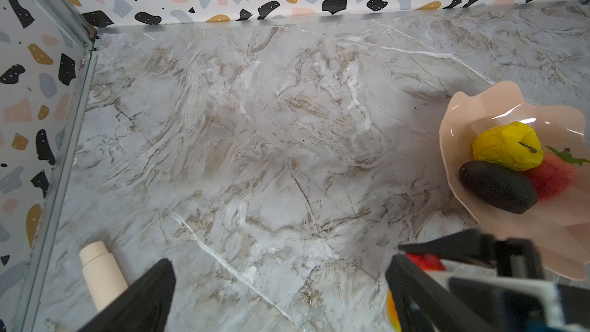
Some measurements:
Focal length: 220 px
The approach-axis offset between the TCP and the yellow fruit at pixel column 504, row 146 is 20 cm.
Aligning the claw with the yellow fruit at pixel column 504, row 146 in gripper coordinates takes 31 cm right and 5 cm down.
